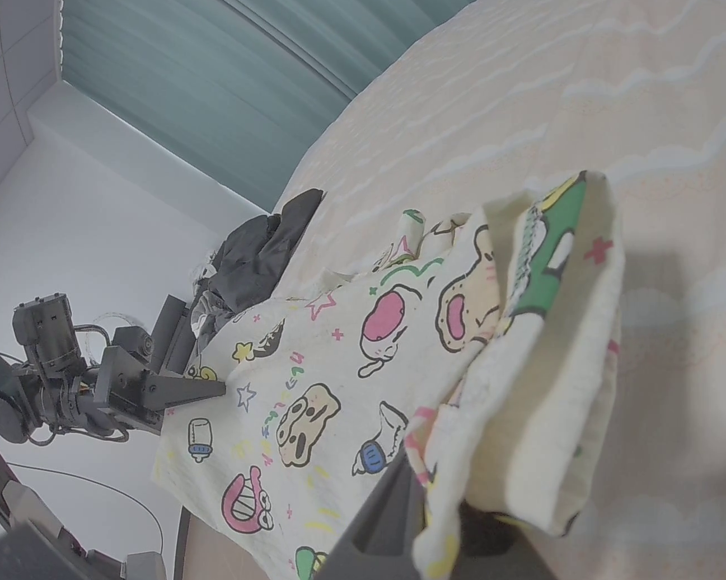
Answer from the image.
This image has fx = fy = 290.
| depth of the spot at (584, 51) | 15.5 cm |
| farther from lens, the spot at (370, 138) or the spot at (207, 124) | the spot at (207, 124) |
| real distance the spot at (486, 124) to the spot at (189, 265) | 278.5 cm |
